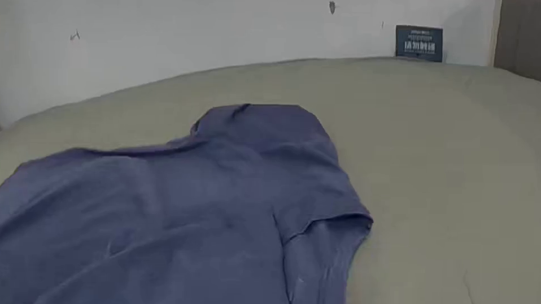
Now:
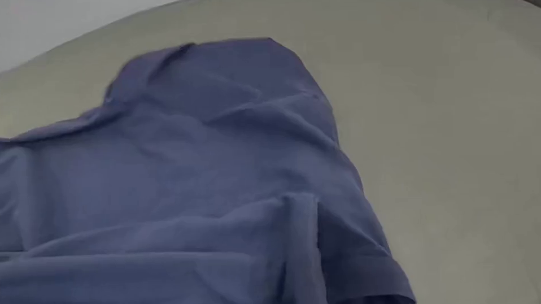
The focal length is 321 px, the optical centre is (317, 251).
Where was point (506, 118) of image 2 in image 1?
[452, 155]
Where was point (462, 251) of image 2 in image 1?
[407, 216]
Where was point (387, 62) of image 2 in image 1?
[378, 124]
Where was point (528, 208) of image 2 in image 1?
[454, 199]
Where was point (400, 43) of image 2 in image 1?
[389, 111]
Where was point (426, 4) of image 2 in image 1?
[417, 80]
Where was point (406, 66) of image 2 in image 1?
[391, 126]
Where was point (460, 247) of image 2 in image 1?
[406, 214]
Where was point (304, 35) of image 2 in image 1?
[324, 105]
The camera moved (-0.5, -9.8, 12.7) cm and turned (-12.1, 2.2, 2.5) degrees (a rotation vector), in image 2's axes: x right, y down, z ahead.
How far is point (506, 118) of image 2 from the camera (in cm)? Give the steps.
In image 1: (452, 155)
Lens distortion: too large to triangulate
Depth ~ 22.1 cm
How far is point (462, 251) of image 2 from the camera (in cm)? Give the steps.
In image 1: (407, 216)
Lens distortion: too large to triangulate
Depth ~ 15.7 cm
